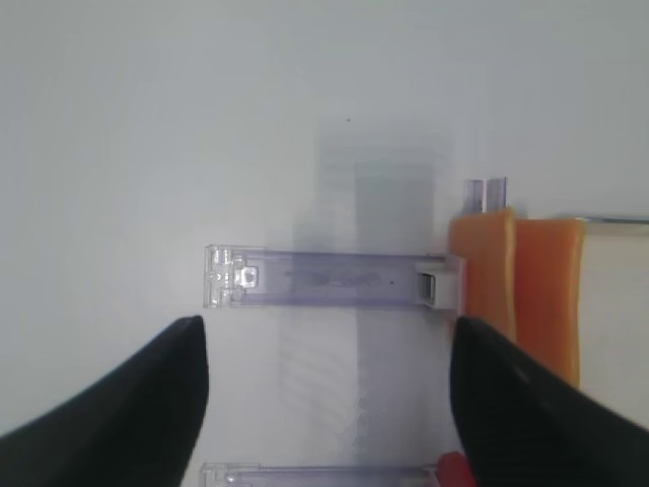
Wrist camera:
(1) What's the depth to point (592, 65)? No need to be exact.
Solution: 33 centimetres
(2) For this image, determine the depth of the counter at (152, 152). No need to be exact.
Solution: 32 centimetres
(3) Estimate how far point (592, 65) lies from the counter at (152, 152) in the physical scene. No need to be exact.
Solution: 29 centimetres
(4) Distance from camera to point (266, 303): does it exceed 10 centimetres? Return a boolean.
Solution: true
